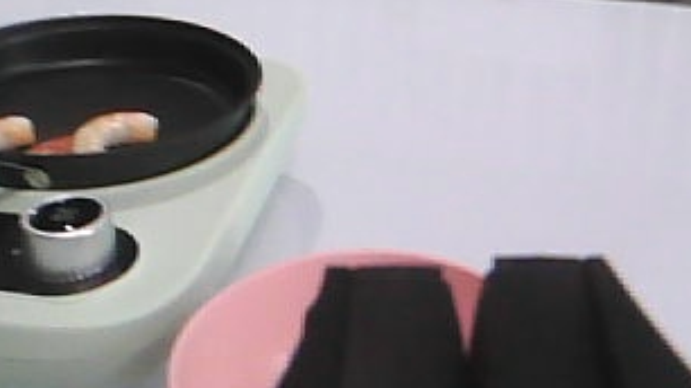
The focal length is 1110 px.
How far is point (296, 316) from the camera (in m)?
0.41
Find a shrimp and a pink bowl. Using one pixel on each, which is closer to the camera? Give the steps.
Shrimp: at (114, 129), depth ≈ 50.9 cm
Pink bowl: at (233, 348), depth ≈ 38.9 cm
Compare the depths: 38.9 < 50.9
Closer: pink bowl
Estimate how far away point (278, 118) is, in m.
0.54
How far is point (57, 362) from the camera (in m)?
0.39
